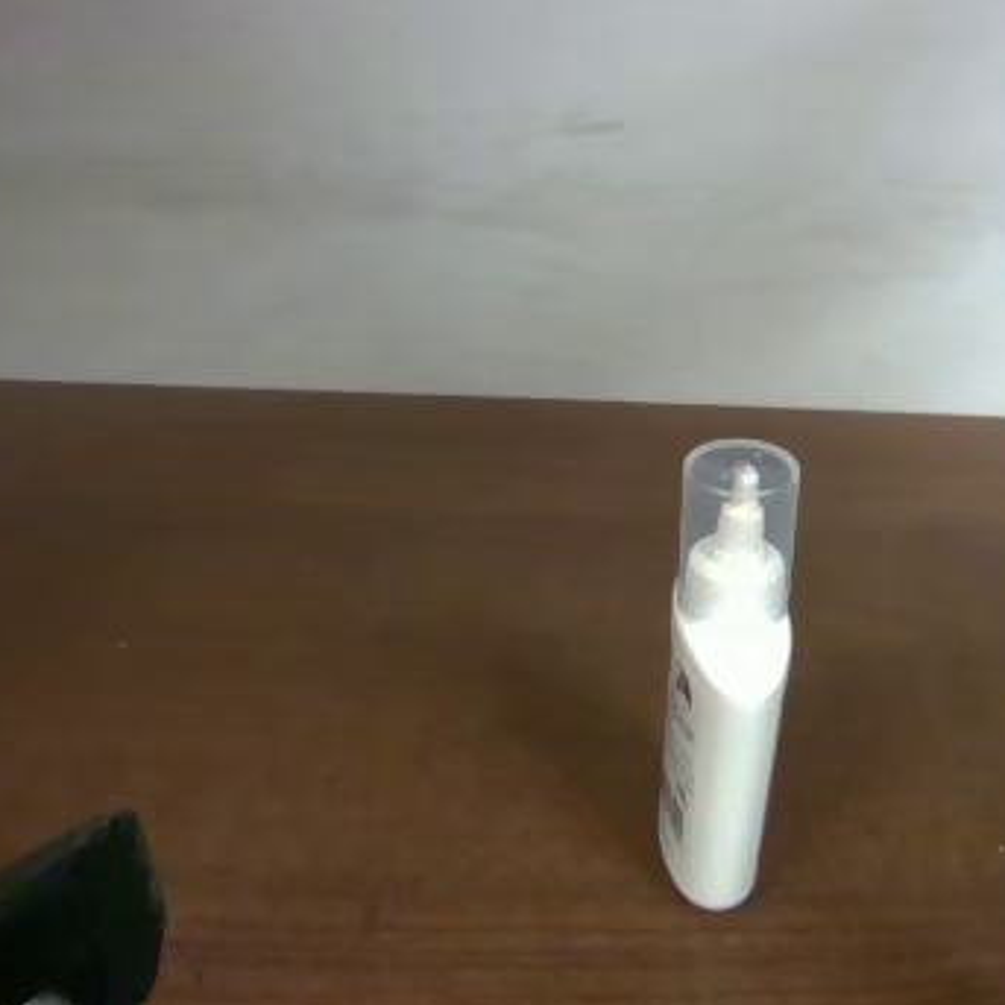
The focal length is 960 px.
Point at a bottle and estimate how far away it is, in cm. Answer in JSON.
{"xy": [731, 625], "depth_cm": 24.5}
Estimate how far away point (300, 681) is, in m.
0.374
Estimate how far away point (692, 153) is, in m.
0.546
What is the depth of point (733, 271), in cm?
58.1
